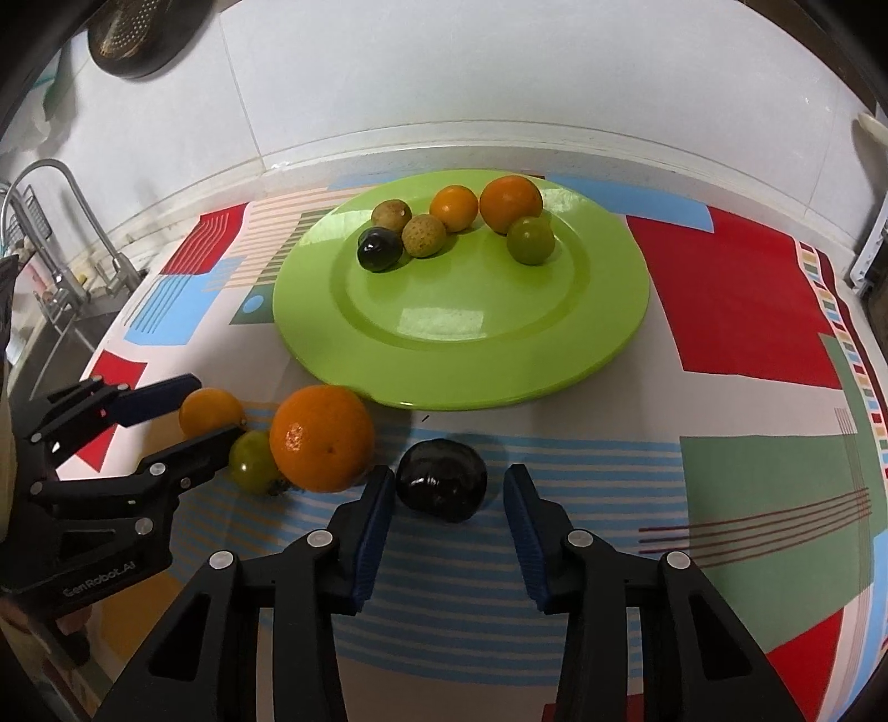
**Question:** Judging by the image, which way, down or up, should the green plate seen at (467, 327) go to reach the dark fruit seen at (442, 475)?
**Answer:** Down

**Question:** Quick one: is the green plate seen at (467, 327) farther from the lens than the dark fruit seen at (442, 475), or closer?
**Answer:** Farther

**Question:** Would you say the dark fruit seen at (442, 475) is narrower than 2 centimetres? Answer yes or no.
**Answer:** No

